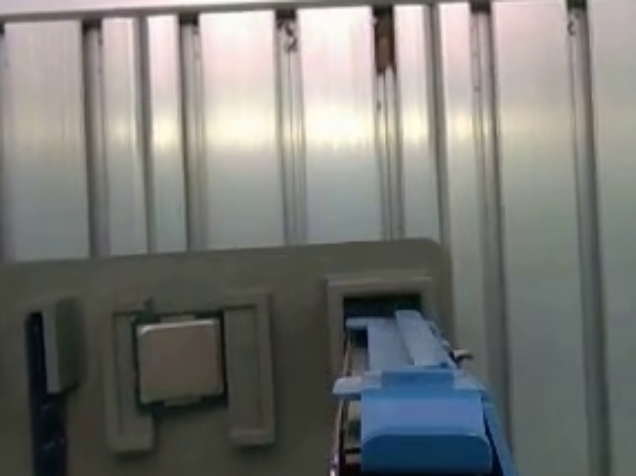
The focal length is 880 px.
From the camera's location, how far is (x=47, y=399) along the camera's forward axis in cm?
34.0

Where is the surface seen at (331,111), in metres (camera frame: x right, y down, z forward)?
(0.006, -0.052, 0.360)

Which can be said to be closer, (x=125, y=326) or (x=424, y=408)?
(x=424, y=408)

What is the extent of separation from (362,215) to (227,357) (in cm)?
7.8

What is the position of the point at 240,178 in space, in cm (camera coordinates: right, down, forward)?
(-3.1, -2.5, 36.1)

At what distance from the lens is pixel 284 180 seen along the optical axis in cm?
36.2

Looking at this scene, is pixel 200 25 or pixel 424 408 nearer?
pixel 424 408

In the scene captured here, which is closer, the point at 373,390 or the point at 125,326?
the point at 373,390

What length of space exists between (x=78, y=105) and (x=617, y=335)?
24.0 centimetres

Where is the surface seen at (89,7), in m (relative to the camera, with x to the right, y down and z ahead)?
(-0.093, -0.095, 0.362)

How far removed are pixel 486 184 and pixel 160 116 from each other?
13.7 centimetres

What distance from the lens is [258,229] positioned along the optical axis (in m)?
0.361

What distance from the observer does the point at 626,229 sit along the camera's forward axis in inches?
14.03

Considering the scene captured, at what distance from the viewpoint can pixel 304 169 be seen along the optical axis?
0.361 metres

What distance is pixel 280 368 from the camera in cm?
35.0

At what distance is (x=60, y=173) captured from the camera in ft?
1.194

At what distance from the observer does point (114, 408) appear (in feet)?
1.128

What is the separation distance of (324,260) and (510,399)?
0.095 m

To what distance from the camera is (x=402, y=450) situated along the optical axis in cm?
12.1

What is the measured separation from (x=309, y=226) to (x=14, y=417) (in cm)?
13.9

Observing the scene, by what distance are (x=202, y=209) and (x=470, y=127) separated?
4.52 inches
